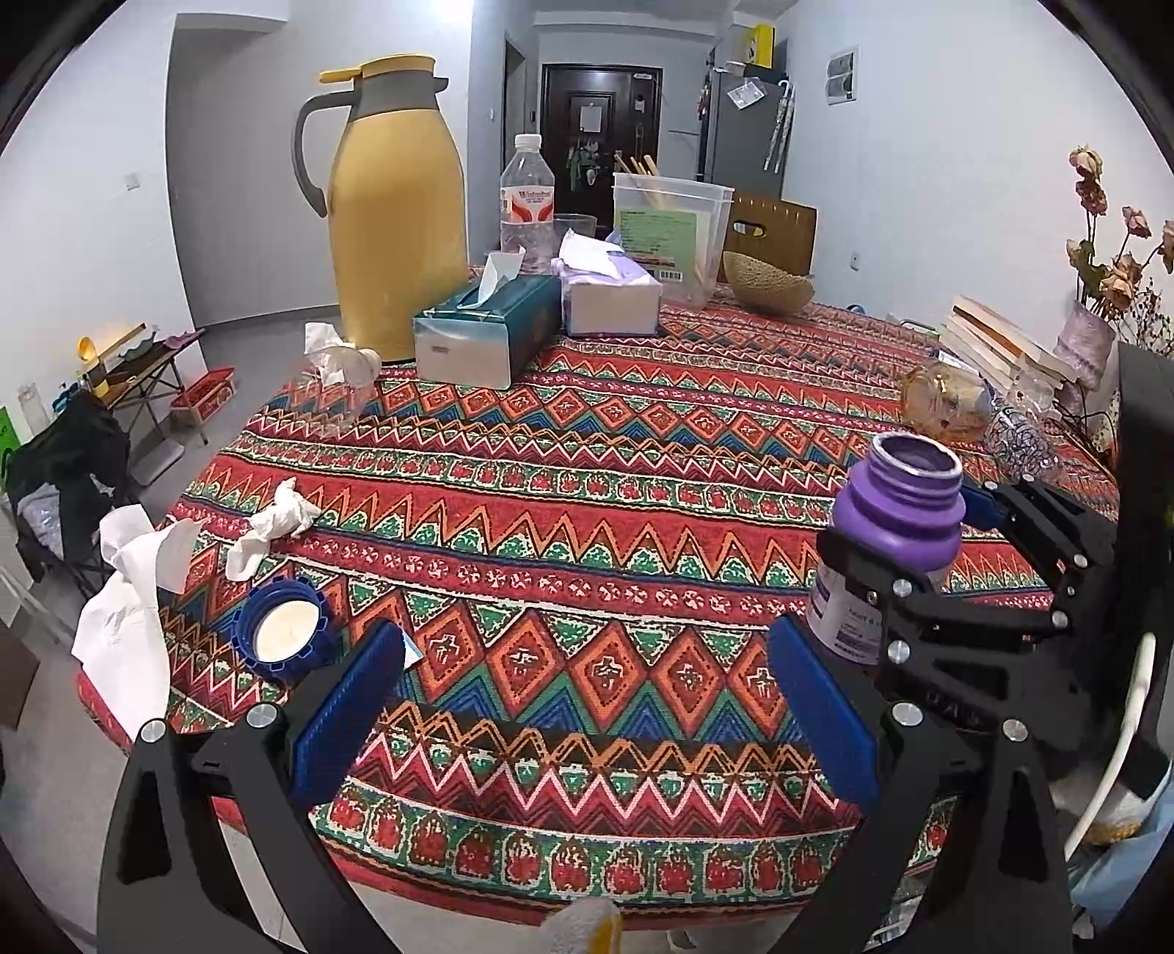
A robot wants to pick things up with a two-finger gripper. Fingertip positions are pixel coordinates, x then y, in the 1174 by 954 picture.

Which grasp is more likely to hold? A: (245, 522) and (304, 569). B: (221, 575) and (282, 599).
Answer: A

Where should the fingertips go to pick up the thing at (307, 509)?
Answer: [[247, 581], [318, 488]]

